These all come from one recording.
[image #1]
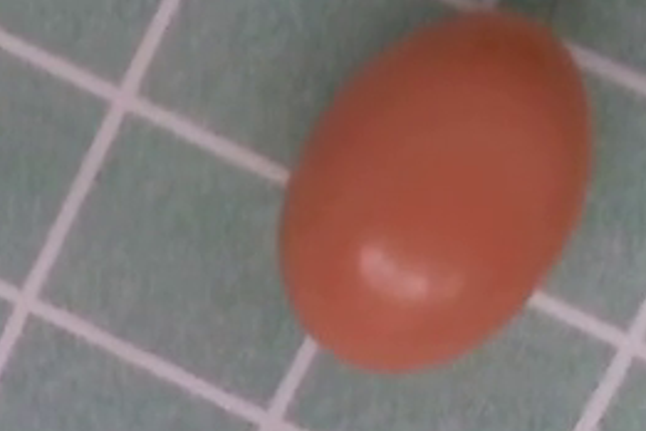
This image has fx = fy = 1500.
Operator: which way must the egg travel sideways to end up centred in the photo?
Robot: left
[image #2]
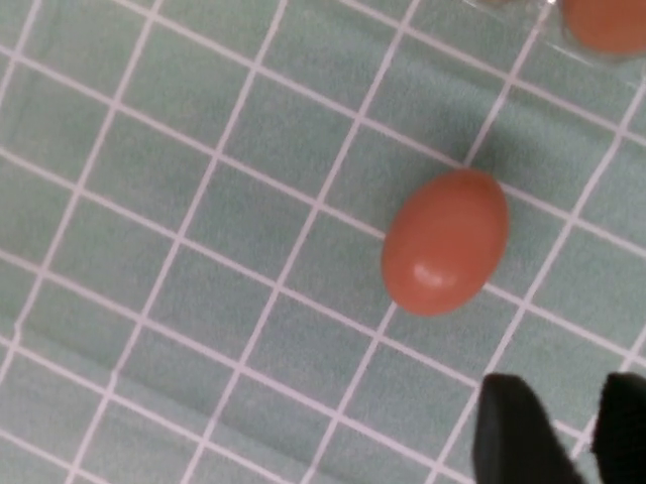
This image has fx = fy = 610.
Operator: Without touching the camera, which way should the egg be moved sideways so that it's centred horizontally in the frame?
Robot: left
